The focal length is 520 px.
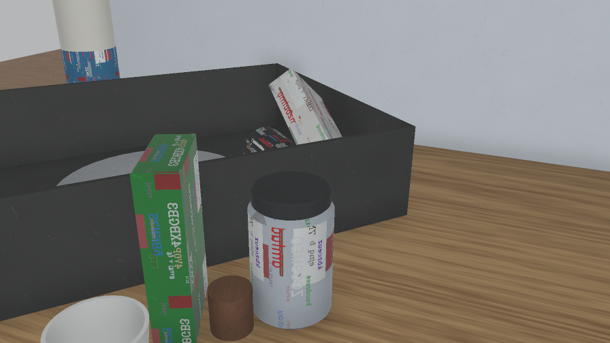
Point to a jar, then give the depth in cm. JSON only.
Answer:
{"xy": [291, 248], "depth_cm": 42.8}

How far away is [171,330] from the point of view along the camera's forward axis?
44.0cm

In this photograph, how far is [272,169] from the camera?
0.552m

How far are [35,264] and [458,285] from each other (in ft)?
1.336

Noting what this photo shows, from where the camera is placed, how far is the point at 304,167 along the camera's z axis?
0.570m

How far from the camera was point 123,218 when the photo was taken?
19.47 inches

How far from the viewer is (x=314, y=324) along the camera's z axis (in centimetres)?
47.5

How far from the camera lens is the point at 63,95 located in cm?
79.7

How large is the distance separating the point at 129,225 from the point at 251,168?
0.433 ft

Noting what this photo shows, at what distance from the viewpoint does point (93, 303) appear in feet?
1.224

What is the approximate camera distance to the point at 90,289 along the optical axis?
1.659 ft

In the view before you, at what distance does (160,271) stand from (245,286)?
79mm

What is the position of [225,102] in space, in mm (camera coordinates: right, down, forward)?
(-141, -123, 923)

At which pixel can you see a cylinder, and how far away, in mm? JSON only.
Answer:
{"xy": [231, 307], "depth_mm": 440}

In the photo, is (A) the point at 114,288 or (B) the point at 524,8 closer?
(A) the point at 114,288

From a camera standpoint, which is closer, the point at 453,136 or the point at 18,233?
the point at 18,233

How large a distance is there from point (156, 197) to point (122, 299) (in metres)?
0.077

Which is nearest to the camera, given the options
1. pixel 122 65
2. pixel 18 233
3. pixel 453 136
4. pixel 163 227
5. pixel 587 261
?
pixel 163 227

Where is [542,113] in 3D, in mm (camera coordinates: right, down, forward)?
(371, -90, 811)

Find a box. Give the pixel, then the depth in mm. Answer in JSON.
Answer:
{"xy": [171, 236], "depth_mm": 404}
